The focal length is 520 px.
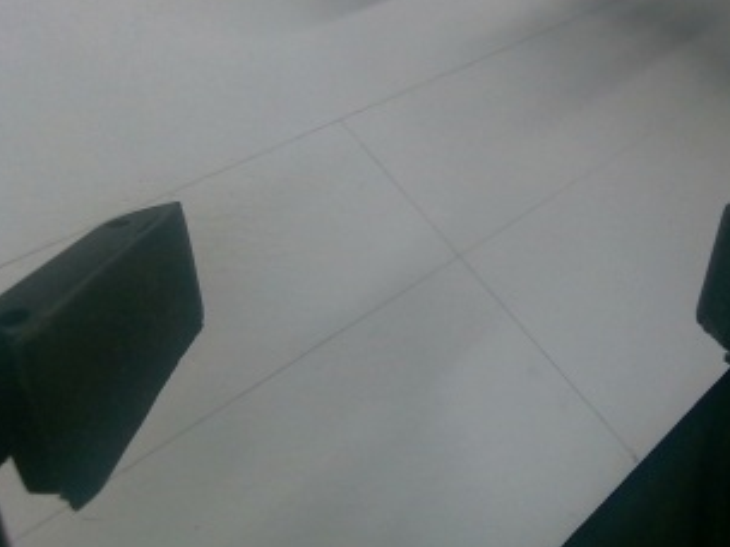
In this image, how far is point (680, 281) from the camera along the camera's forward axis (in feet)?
0.752

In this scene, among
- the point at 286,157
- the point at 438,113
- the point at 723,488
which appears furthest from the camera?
the point at 438,113

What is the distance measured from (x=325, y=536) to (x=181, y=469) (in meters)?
0.053

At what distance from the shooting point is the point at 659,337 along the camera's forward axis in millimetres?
215

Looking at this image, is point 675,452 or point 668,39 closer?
point 675,452

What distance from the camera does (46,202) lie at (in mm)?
224

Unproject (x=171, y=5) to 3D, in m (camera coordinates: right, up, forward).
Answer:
(-0.103, 0.144, 0.288)

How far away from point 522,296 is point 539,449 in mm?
64

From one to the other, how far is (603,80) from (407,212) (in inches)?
6.21

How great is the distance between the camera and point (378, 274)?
0.219 m

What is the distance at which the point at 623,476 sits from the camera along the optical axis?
0.611 feet

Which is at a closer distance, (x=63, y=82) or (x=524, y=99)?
(x=63, y=82)

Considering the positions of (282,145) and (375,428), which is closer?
(375,428)

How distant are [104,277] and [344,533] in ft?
0.442

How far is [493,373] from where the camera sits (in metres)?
0.202

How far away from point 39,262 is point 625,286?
24.1cm

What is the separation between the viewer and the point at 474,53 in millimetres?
292

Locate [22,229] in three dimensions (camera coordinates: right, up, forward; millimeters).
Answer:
(-133, 18, 217)

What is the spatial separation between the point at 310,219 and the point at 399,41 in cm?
13.0

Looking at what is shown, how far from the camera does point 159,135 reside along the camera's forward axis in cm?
24.5

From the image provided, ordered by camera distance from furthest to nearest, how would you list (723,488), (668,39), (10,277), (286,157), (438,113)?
(668,39), (438,113), (286,157), (10,277), (723,488)

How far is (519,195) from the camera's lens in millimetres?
245

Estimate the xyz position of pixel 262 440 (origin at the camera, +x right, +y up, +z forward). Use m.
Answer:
(-0.035, -0.058, 0.185)
